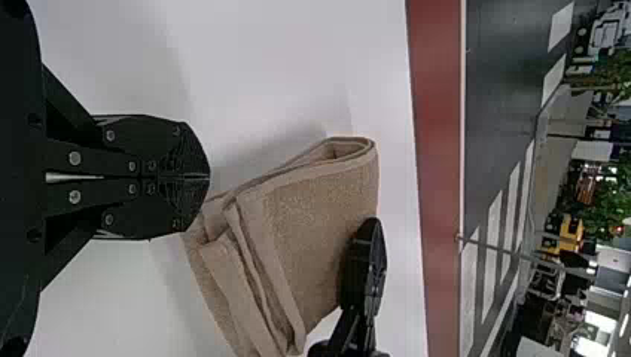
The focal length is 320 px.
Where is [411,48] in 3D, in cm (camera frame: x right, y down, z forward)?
(62.2, -83.7, 208.4)

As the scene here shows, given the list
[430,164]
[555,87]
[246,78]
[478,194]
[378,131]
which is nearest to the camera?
[246,78]

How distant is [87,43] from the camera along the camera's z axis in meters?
0.18

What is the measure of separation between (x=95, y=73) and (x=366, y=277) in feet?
0.89

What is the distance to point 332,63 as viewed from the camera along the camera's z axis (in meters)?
0.34

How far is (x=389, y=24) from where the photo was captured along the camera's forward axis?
399 mm

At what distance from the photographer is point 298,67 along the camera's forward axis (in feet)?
1.00

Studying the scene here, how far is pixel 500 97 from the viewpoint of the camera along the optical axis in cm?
365.0

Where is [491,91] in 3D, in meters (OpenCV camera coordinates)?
(1.850, -0.901, 3.362)

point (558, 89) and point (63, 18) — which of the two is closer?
point (63, 18)

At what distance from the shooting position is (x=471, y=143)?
3168mm

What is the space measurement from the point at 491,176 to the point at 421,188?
6.313 ft

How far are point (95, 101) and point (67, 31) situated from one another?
39 millimetres

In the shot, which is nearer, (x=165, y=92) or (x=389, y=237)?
(x=165, y=92)

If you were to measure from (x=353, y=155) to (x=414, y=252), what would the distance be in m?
0.35

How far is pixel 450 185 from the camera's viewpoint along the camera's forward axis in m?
2.99

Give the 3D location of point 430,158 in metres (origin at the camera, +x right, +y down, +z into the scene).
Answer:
(0.924, -0.151, 2.585)

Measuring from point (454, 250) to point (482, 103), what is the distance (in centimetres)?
153.8

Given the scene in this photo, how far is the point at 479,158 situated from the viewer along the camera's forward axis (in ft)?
11.37

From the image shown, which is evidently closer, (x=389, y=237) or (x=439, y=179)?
(x=389, y=237)

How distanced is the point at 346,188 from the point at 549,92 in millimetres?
7311

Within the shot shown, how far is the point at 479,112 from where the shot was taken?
3.19m

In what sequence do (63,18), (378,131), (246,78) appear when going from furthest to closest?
(378,131) → (246,78) → (63,18)
